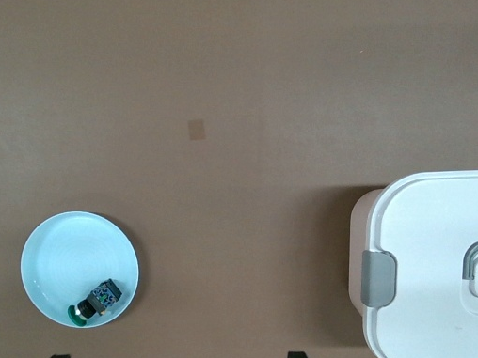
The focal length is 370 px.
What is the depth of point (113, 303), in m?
0.55
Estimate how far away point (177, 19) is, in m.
0.53
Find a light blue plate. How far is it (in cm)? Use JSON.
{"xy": [77, 249], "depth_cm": 57.4}
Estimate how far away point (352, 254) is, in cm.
52.8
